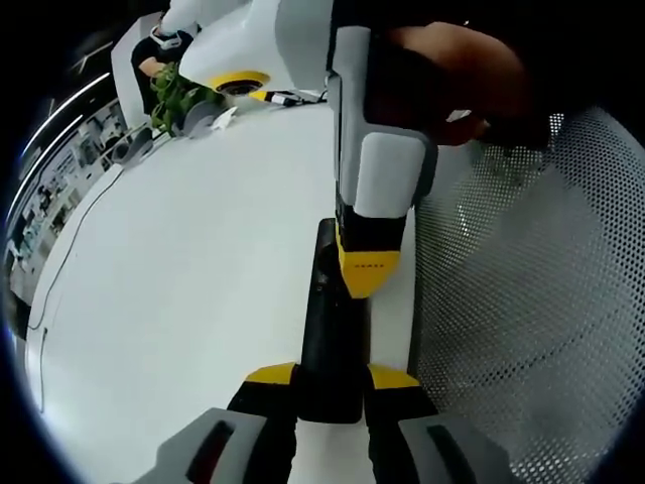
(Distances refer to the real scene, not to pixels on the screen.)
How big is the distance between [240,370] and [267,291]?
0.06 metres

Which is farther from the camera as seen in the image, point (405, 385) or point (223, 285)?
point (223, 285)

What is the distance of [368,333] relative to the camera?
136 millimetres

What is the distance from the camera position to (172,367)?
11.5 centimetres

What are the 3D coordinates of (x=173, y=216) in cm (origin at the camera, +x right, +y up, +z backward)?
(-20.3, 5.3, -21.2)

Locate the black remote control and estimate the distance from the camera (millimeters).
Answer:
(331, 333), 124 millimeters

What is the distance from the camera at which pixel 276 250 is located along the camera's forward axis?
178mm

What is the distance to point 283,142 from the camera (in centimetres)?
30.3

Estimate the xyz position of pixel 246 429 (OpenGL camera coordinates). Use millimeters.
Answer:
(-29, -56, -49)

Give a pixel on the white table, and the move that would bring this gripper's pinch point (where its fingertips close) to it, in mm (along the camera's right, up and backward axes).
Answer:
[190, 272], offset (-129, 37, -41)

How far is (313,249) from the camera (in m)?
0.18

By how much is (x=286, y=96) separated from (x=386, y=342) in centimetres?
55.9

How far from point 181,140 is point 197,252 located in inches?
17.93

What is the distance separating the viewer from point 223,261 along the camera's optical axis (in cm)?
17.2

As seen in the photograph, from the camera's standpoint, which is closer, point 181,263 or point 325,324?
point 325,324

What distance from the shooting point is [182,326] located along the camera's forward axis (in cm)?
13.6

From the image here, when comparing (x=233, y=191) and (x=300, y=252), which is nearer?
(x=300, y=252)

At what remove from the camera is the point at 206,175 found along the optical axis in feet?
0.85

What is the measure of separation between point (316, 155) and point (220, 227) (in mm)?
163
